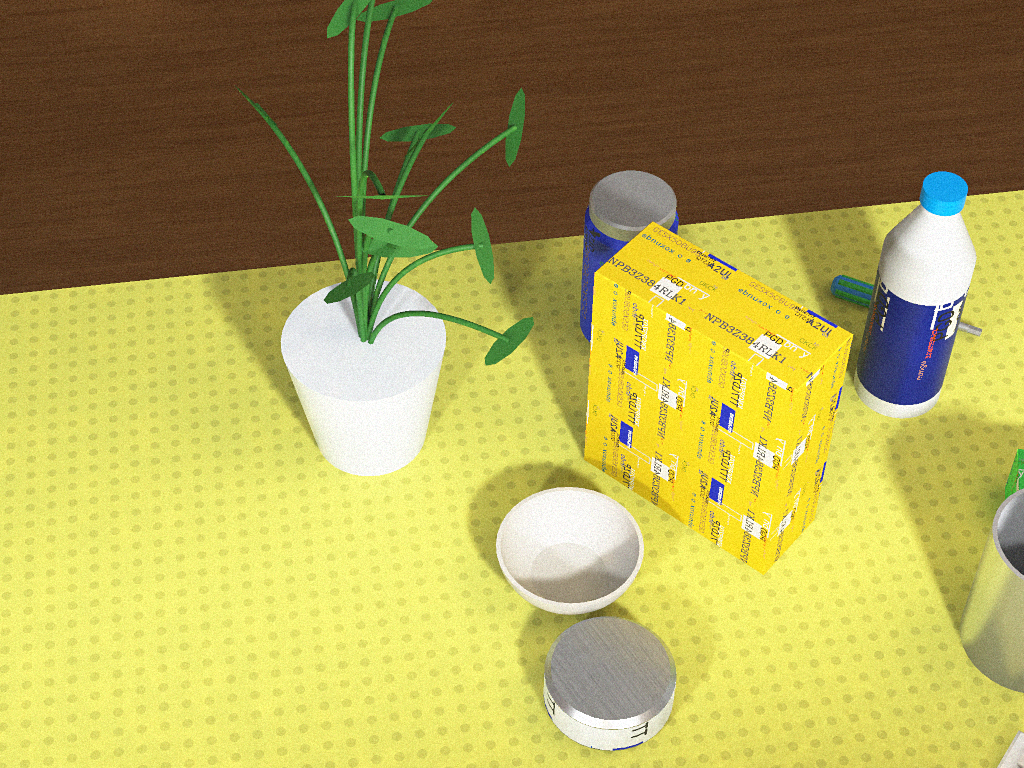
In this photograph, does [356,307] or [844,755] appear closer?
[844,755]

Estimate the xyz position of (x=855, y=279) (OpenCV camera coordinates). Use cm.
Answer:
(26.7, -8.1, 146.2)

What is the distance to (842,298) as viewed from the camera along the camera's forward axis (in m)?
1.467

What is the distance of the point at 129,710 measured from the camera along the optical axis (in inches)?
48.25

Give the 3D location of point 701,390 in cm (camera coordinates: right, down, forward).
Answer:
(12.3, 0.4, 121.7)

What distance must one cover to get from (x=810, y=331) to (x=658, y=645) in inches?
8.88

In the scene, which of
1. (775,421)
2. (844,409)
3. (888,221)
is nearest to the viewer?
(775,421)

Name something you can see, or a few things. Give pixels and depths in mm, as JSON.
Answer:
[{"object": "can", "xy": [609, 683], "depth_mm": 1200}, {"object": "box", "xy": [711, 394], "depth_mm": 1212}]

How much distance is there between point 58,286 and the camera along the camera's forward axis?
265.6 centimetres

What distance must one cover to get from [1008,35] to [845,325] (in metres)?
1.751

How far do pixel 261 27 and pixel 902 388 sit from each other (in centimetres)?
189.7

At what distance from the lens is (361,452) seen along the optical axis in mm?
1325

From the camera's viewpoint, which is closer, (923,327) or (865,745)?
(865,745)

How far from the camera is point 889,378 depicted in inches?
53.72

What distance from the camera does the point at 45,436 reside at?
137.6 cm

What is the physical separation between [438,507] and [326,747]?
0.671 ft

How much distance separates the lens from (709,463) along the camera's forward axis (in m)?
1.261

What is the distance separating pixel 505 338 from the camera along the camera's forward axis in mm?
1208
